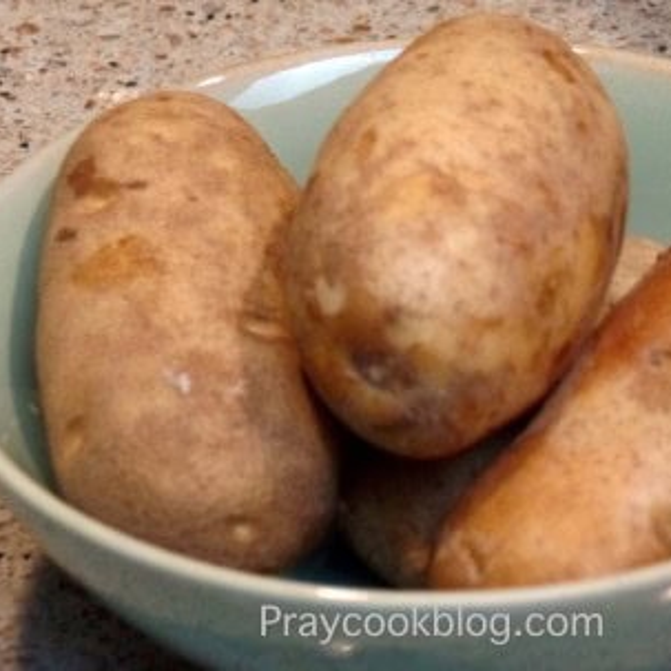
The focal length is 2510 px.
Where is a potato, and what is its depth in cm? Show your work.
Position in the image: (178, 337)
Opposite edges: (138, 102), (222, 563)
Size in pixels = √((222 − 138)² + (563 − 102)²) = 469 px
True size ≈ 11.5 cm
Depth = focal length × true size ÷ size in pixels = 2510 × 11.5 ÷ 469 = 61.5 cm
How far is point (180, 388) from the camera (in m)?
0.607
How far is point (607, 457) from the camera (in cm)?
58.8
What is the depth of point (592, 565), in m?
0.571
